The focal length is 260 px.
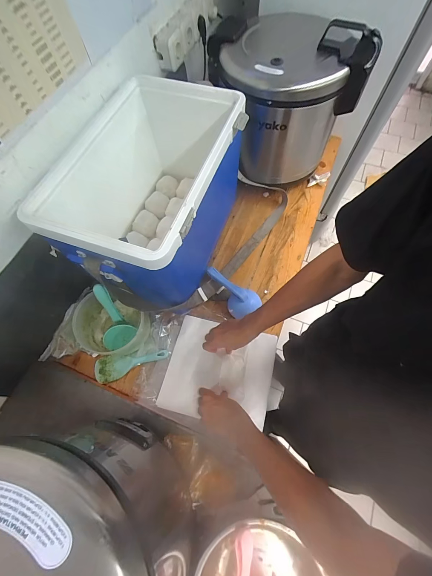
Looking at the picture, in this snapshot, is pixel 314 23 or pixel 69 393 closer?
pixel 69 393

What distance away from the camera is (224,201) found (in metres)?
0.734

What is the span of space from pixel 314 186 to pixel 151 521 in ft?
3.310

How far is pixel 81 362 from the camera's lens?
685 millimetres

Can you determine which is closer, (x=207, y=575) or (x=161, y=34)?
(x=207, y=575)

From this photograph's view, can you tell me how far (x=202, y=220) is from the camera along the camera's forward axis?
0.697 m

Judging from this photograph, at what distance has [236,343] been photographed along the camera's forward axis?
613 millimetres

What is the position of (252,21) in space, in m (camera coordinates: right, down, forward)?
(0.095, -0.695, 0.667)

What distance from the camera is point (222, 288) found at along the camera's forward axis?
0.757 m

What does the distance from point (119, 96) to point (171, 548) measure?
36.92 inches

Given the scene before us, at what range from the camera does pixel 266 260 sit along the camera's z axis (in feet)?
2.667

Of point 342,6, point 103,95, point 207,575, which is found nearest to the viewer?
point 207,575

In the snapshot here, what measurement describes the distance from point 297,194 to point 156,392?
769 mm

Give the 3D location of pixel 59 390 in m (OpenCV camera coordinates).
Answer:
(-0.363, 0.236, 0.593)

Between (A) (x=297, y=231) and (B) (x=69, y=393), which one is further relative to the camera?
(A) (x=297, y=231)

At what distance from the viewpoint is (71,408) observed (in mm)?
579

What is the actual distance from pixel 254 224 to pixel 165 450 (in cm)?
69.0

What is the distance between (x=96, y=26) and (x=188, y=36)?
266mm

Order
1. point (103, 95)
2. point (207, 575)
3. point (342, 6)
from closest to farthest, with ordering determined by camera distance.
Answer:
point (207, 575), point (103, 95), point (342, 6)

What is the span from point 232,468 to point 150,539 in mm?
188

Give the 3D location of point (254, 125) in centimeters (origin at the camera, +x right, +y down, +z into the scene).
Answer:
(10.5, -43.8, 68.9)

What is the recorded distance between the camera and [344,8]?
0.697m

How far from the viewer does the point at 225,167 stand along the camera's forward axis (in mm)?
633
